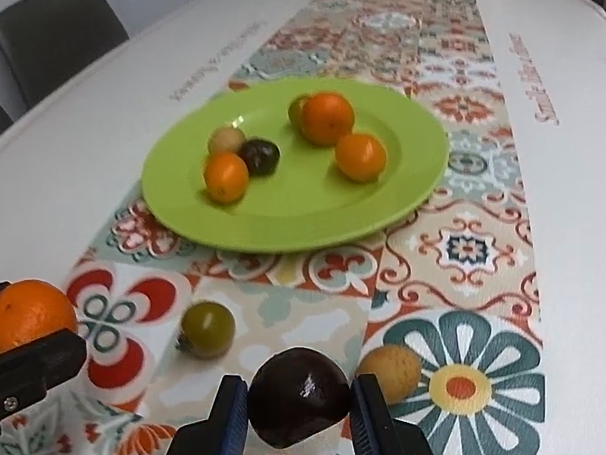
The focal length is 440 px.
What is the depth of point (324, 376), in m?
0.112
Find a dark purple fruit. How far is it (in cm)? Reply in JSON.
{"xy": [298, 395], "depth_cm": 10.7}
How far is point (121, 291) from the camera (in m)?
0.254
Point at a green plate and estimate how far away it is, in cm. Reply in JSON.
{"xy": [306, 207], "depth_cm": 27.8}
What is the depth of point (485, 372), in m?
0.192
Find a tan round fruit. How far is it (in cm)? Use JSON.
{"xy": [393, 365], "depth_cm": 17.7}
